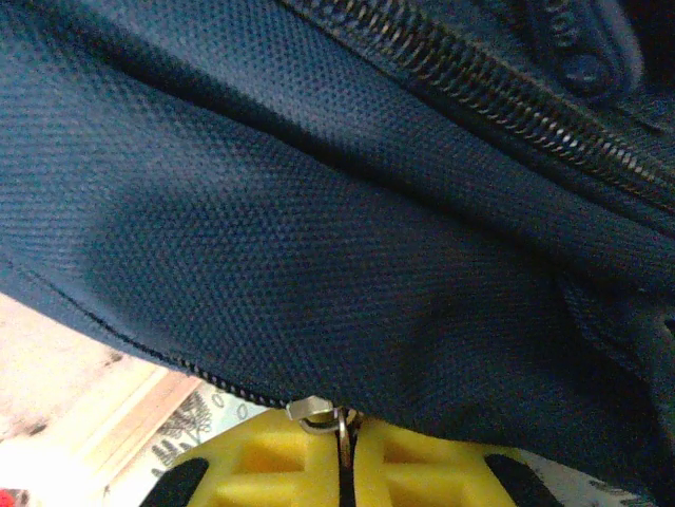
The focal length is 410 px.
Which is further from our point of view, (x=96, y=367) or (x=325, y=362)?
(x=96, y=367)

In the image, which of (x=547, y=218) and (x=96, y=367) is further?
(x=96, y=367)

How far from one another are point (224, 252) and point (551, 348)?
0.06 meters

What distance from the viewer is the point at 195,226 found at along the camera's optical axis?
0.183ft

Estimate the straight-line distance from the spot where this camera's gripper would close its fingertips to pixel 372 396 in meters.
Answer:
0.03

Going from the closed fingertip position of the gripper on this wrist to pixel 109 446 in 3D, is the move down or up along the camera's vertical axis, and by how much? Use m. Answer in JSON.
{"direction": "down", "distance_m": 0.022}

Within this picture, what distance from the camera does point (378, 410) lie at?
0.208ft

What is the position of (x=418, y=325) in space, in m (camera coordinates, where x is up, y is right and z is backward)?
(-0.011, 0.012, -0.064)

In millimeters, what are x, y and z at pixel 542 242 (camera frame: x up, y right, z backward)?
(2, 33, -68)

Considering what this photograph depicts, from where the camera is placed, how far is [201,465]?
0.06 meters

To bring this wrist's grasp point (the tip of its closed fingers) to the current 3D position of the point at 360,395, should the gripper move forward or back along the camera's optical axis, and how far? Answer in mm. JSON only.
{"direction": "back", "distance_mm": 31}

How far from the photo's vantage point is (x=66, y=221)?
5.6 centimetres

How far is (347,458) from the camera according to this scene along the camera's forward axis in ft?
0.24

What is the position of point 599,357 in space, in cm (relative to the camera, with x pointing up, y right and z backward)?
(-1.8, 4.5, -7.1)

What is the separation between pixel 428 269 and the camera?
2.51 inches

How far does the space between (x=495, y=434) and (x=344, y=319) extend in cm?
3.4

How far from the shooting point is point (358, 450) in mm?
66

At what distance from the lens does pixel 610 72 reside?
0.06 metres

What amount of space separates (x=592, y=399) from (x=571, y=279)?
21 millimetres

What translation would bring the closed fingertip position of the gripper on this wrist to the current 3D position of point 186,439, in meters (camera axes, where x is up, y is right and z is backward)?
(-0.029, -0.055, -0.048)

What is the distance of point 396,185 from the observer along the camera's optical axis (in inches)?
2.47

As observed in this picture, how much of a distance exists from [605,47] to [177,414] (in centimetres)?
15.7

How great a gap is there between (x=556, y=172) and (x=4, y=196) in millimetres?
81

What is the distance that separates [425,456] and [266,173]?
0.175 feet
